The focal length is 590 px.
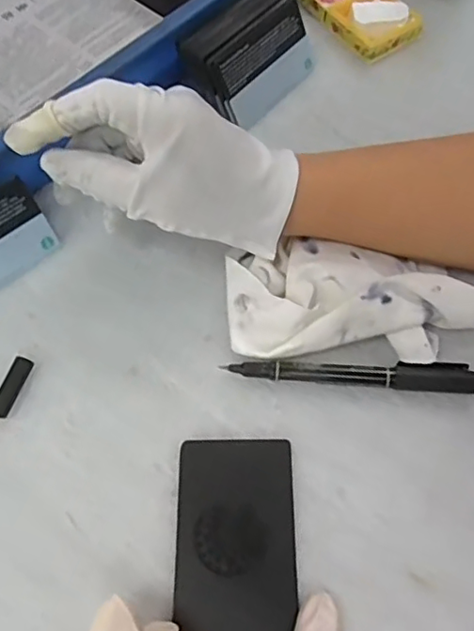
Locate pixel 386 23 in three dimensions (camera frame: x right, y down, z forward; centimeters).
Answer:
(11.0, -21.6, 40.8)

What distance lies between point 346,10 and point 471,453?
0.321m

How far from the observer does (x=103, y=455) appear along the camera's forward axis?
305 mm

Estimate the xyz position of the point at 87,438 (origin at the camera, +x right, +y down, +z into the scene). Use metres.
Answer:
(-0.074, 0.059, 0.309)

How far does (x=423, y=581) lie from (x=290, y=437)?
0.086 m

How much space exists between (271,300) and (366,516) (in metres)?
0.115

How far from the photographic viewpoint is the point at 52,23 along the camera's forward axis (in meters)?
0.429

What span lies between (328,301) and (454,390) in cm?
7.9

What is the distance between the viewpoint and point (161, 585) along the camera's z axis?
0.281 meters

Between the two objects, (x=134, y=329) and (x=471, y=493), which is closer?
(x=471, y=493)

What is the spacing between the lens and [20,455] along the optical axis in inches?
12.06

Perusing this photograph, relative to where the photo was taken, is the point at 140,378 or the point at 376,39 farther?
the point at 376,39

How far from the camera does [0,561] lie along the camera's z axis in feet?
0.953

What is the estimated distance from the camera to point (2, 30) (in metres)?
0.430

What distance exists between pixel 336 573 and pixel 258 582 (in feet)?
0.117

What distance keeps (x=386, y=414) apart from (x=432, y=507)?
0.047 m

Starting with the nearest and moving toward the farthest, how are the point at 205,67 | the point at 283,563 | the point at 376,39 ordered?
the point at 283,563
the point at 205,67
the point at 376,39

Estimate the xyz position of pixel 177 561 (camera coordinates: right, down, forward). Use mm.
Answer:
(-26, 109, 284)

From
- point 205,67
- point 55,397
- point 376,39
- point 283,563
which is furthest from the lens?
point 376,39

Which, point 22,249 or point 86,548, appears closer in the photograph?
point 86,548

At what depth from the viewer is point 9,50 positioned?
42.1 cm

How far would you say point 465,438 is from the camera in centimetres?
30.6

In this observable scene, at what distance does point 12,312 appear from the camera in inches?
13.23
